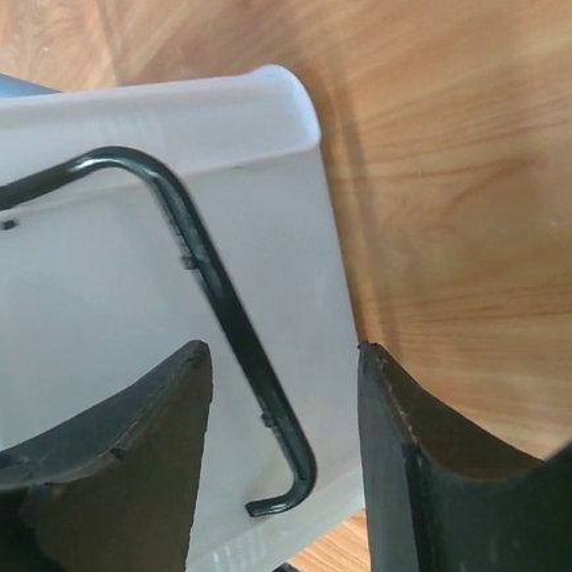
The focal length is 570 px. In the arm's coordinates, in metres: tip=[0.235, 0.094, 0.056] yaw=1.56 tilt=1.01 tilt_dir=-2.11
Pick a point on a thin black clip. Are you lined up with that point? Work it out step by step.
Thin black clip: at (125, 158)
Going straight down, the gripper lands at: (277, 355)
Error right in the image: about -0.023 m
Error up in the image: about 0.052 m
Image right, in the arm's axes = (cos(yaw), sin(yaw)) = (cos(1.56), sin(1.56)) = (0.011, 1.000)
Image up, in the arm's axes = (-sin(yaw), cos(yaw)) = (-1.000, 0.011)
Move = error right * image right + error up * image up = -0.023 * (0.011, 1.000) + 0.052 * (-1.000, 0.011) = (-0.052, -0.022) m
Goal = tip + move = (0.235, 0.094) + (-0.052, -0.022) = (0.183, 0.072) m
Distance to move = sqrt((-0.052)^2 + (-0.022)^2) = 0.056 m
Lined up (within 0.02 m)? 0.056 >= 0.02, so no
